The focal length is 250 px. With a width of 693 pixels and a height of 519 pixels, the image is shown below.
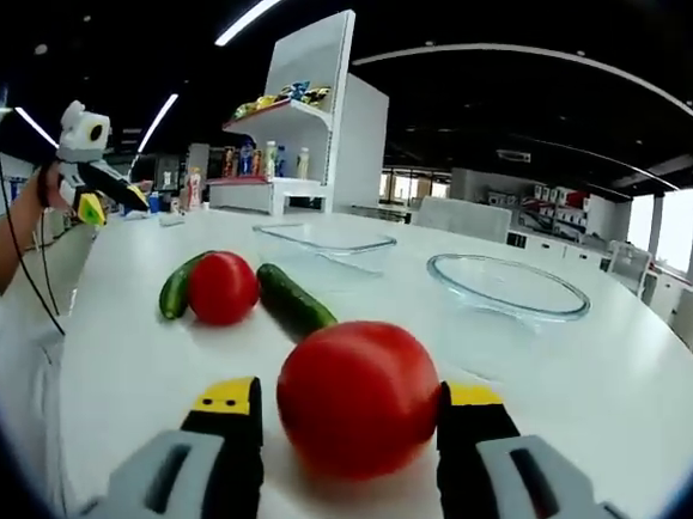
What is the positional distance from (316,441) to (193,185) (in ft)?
4.617

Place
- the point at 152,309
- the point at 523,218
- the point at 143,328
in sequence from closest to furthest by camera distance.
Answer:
the point at 143,328, the point at 152,309, the point at 523,218

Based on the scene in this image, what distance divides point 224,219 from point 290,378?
94.2 cm

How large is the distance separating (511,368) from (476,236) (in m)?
1.021

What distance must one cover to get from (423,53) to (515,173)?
14.525ft

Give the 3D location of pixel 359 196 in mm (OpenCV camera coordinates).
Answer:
(175, -842, 3303)

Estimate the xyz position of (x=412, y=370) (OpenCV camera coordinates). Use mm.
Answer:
(23, 39, 81)

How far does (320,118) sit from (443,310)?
45.87 inches

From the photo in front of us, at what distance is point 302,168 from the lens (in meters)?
1.238

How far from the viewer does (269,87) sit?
1441mm

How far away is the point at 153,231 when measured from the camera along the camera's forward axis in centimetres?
59.4

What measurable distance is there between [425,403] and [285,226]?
391 millimetres

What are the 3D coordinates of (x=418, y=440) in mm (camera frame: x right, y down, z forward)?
(25, 65, 70)

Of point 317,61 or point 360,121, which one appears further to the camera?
point 360,121

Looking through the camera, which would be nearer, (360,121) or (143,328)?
(143,328)

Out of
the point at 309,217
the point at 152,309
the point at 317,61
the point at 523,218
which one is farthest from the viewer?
the point at 523,218

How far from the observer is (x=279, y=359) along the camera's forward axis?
0.561 ft

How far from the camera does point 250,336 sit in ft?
0.639

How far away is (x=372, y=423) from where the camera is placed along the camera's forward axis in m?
0.067

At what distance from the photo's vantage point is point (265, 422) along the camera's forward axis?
113 mm

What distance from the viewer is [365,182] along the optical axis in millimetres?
3341

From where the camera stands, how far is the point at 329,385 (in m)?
0.075
